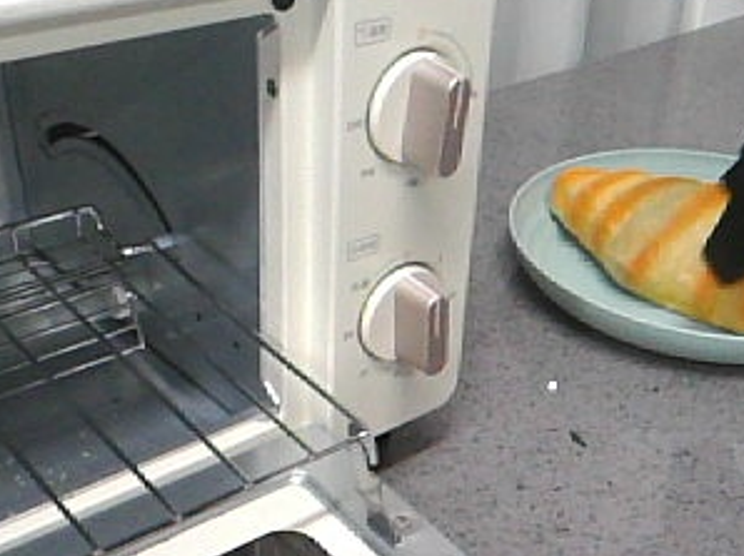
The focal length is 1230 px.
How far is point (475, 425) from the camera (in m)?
0.50
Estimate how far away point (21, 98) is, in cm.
46.7
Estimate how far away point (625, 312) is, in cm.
57.2
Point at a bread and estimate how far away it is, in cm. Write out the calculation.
Location: (642, 223)
Opposite edges: (660, 303), (707, 179)
Size in the image = √((707 - 660)² + (303 - 179)²) = 133 px
Physical size ≈ 6.5 cm
Depth = focal length × physical size / size in the image = 1230 × 6.5 / 133 = 60.1 cm
